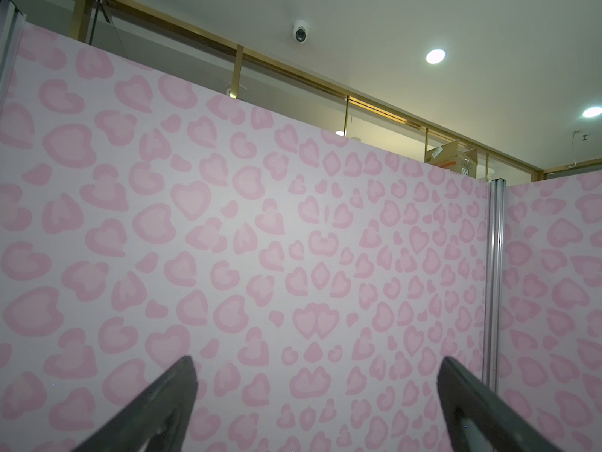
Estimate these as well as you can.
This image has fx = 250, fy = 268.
Of the spot at x=61, y=104 and the spot at x=241, y=63, which sits deeper in the scene?
=> the spot at x=241, y=63
Find the depth of the spot at x=401, y=71. Roughly is fine. Don't use digits.
=> six feet
What is the depth value of the spot at x=522, y=30? Roughly is fine. Don't use digits.
=> five feet
camera to the spot at x=580, y=19 distance pls
Roughly is fine. Don't use digits.
=> four feet
